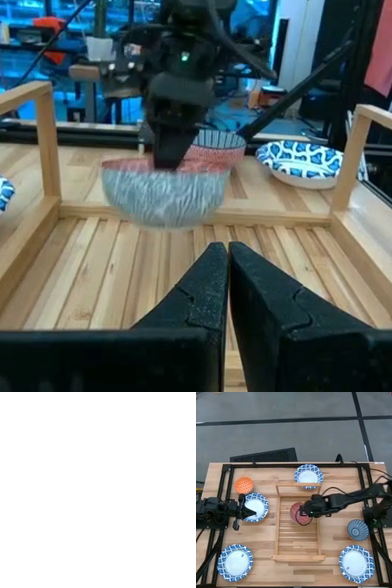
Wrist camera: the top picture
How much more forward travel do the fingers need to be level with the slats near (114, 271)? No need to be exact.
23 cm
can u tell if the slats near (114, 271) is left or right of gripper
left
